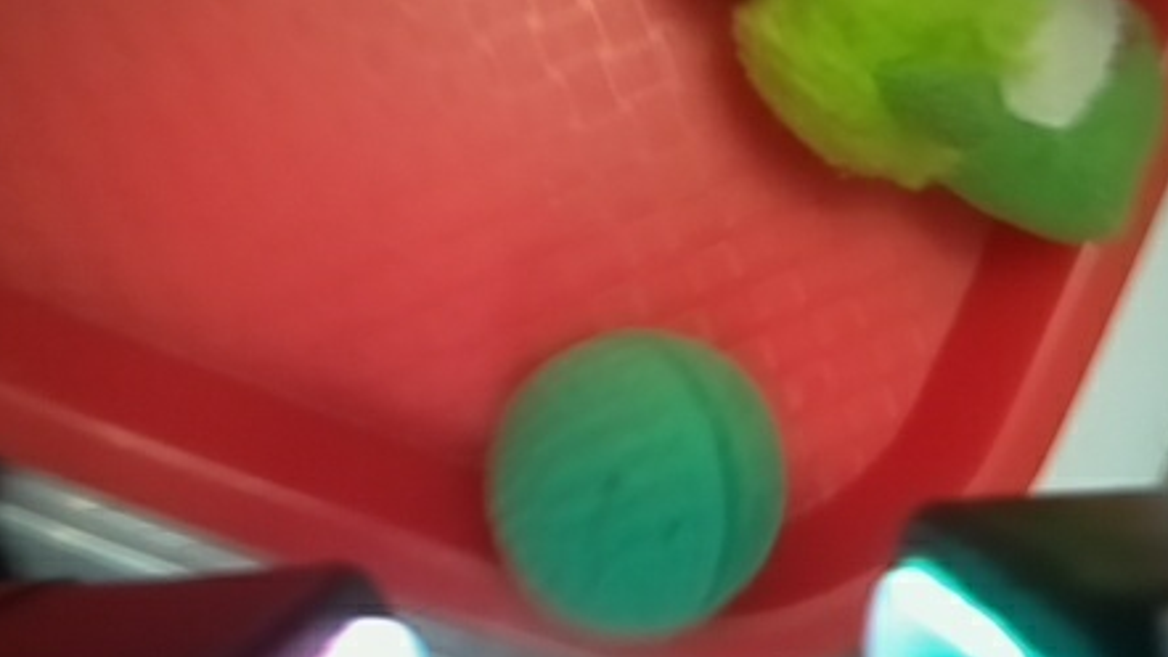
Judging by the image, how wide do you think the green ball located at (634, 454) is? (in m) 0.040m.
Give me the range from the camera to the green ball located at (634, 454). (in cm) 11.3cm.
